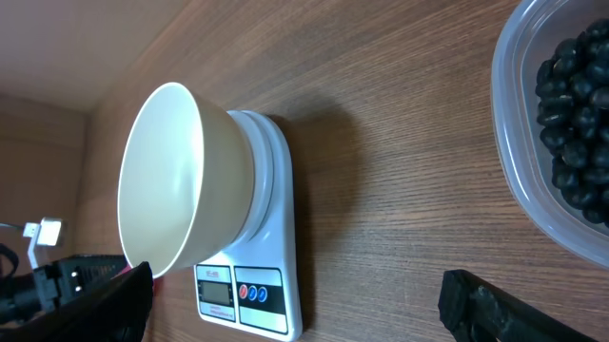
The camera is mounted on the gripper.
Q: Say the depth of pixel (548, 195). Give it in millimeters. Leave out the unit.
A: 111
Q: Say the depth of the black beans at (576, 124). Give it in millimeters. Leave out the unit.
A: 122
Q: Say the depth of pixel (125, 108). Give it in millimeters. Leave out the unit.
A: 666
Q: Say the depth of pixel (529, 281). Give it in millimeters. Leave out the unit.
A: 165
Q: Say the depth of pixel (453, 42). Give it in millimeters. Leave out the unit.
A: 208
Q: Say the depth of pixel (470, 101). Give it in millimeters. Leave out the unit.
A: 196
